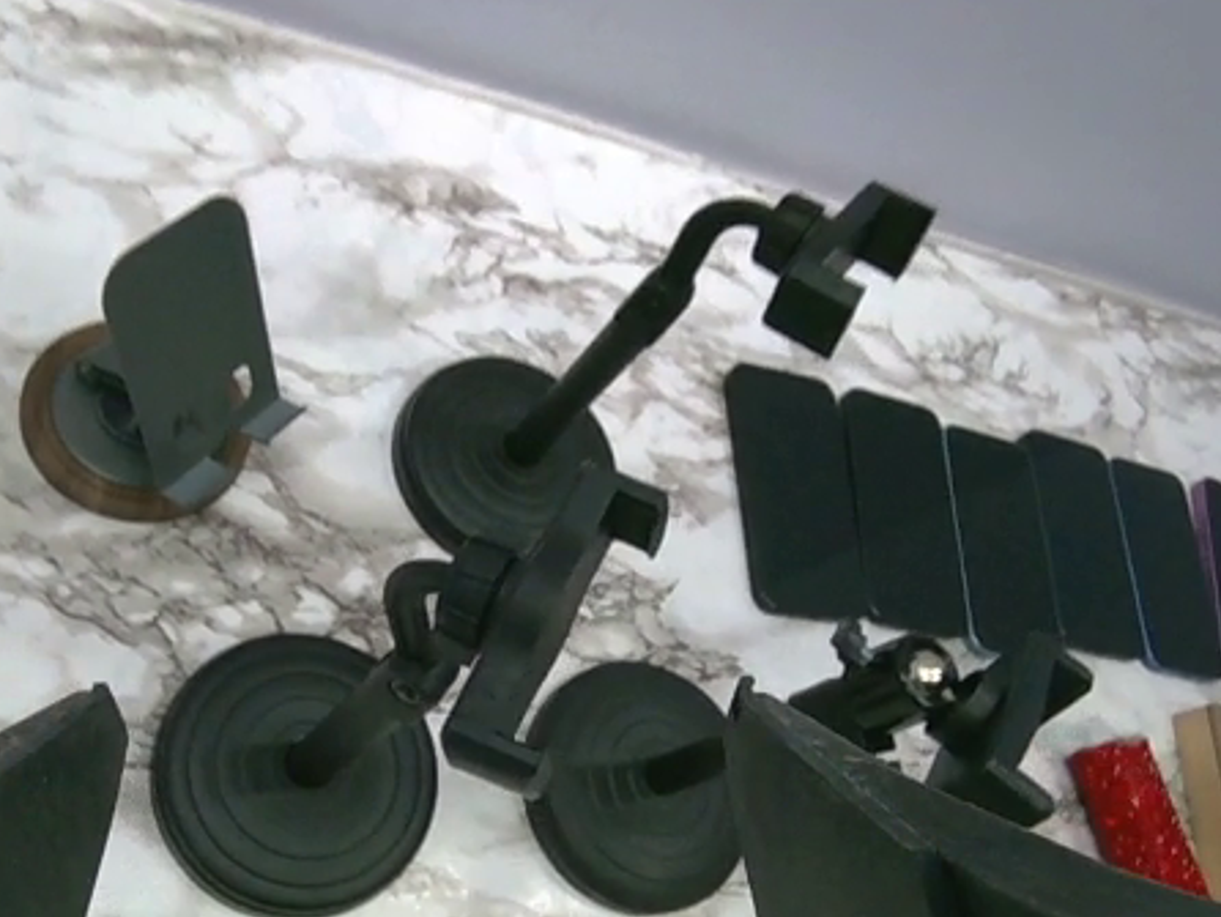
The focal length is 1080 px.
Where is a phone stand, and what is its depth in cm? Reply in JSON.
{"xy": [146, 406], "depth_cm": 37.7}
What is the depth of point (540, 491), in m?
0.50
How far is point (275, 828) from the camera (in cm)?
40.1
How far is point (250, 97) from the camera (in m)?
0.54
